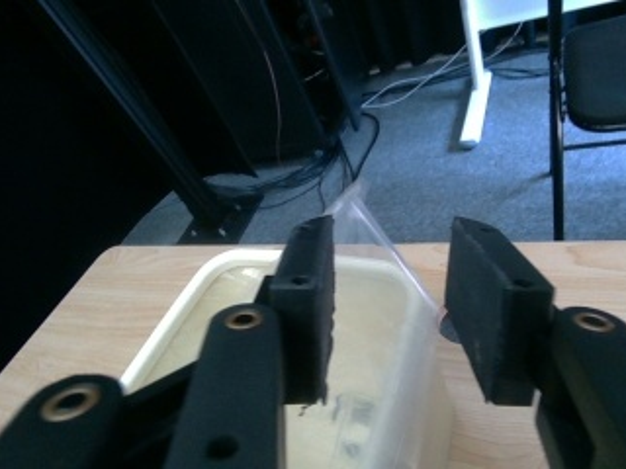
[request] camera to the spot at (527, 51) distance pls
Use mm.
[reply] About 1692 millimetres.
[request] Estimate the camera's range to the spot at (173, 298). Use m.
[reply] About 0.524 metres.
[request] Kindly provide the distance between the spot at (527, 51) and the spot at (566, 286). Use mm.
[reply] About 1725 millimetres.
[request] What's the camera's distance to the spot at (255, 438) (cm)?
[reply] About 4.8 centimetres.
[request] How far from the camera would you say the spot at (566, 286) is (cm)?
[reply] About 32.9 centimetres.
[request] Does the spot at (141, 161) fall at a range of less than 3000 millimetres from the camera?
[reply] Yes.
